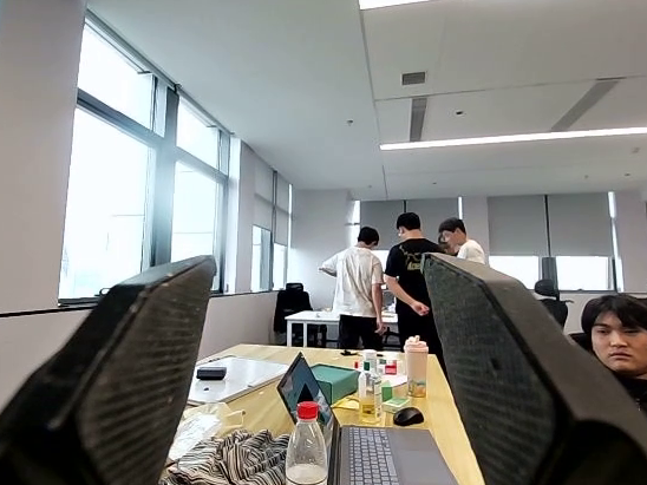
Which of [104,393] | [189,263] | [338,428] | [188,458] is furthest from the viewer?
[338,428]

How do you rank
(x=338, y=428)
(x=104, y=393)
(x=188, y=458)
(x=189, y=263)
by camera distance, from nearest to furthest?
(x=104, y=393) → (x=189, y=263) → (x=188, y=458) → (x=338, y=428)

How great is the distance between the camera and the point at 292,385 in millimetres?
795

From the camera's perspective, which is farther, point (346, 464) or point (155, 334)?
point (346, 464)

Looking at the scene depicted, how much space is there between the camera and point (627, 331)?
1037 mm

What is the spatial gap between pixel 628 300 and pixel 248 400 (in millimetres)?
1225

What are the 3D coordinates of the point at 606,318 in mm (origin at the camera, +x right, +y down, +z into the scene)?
(837, 225, 1078)

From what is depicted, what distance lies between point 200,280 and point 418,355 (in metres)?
1.324

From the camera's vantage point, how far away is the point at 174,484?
2.266 feet

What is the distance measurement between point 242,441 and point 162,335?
0.878m

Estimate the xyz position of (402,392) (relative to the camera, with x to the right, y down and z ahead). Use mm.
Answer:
(286, 547, 1306)

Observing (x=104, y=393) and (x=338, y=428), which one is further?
(x=338, y=428)

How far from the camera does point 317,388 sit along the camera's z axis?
0.949 meters

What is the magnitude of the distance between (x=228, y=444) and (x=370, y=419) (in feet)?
1.441

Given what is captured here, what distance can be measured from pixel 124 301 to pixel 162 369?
1.7cm

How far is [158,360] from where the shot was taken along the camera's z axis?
71 mm

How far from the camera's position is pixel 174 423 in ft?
0.258

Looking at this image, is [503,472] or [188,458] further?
[188,458]

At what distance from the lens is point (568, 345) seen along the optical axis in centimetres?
6.1

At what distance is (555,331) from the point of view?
0.064m

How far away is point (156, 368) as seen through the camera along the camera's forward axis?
0.071 m

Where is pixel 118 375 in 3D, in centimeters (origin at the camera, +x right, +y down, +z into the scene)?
(-3.5, 2.3, 6.0)

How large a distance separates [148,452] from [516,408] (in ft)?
0.228
